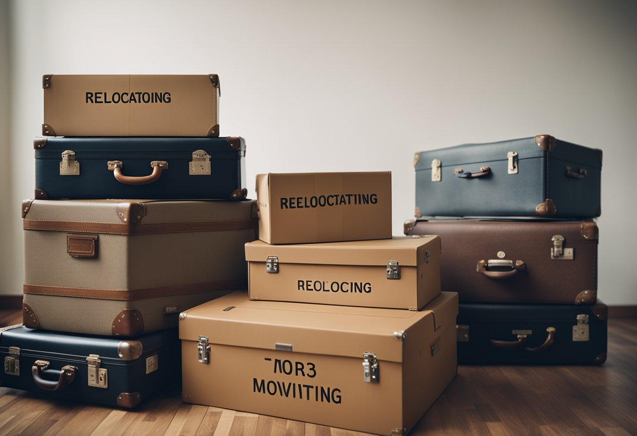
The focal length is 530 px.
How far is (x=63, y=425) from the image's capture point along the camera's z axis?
66.2 inches

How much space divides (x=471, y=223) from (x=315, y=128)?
4.09ft

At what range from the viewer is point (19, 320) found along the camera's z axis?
2.98 m

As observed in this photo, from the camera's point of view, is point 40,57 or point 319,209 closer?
point 319,209

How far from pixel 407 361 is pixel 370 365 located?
0.37 feet

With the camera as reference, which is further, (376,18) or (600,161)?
(376,18)

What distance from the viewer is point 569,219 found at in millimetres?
2387

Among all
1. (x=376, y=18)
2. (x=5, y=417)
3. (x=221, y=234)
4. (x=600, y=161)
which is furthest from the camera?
(x=376, y=18)

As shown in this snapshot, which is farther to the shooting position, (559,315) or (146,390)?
(559,315)

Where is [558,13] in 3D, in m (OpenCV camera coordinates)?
(1.41, -1.20, 3.11)

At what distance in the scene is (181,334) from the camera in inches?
73.5

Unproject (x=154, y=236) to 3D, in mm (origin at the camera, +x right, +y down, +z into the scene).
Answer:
(-596, 67, 1918)

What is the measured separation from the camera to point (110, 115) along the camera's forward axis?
2.08m

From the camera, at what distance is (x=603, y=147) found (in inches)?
123

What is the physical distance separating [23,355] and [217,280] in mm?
735

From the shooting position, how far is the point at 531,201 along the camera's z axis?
88.8 inches

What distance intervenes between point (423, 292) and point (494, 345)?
1.99 feet

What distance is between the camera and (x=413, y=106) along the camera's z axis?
10.4 ft

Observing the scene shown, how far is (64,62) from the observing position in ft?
10.8

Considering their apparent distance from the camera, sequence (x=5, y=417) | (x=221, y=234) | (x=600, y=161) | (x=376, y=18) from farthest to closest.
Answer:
(x=376, y=18), (x=600, y=161), (x=221, y=234), (x=5, y=417)

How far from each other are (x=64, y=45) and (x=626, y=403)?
347cm

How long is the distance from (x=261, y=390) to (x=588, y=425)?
3.40 feet

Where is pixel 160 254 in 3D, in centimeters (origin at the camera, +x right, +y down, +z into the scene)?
(-58, 13, 194)
